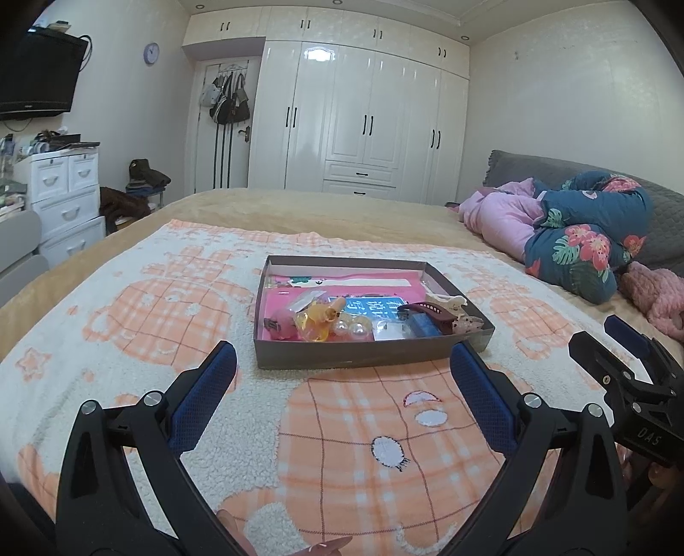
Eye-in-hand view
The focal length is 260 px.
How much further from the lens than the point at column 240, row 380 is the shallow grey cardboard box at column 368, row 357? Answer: About 3.8 cm
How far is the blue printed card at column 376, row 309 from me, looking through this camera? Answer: About 38.4 cm
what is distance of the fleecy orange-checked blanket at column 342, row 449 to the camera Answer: About 17.3 cm
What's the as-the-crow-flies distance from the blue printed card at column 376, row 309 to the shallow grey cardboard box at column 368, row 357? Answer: About 12.1 cm
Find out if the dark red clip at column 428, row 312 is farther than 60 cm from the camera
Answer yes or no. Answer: No
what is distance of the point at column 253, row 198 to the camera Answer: About 124.4 cm
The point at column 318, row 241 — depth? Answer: About 63.3 cm
